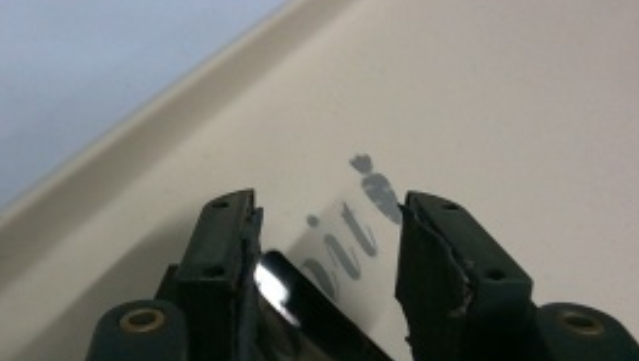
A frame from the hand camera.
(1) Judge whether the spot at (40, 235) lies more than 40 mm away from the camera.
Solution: Yes
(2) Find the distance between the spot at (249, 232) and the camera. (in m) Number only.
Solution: 0.087
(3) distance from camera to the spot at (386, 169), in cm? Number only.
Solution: 13.8
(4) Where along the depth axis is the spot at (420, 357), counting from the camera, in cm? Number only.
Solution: 8.8
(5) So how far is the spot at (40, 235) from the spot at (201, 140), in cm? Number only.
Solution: 4.1
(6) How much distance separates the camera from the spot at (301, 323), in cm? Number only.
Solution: 10.4
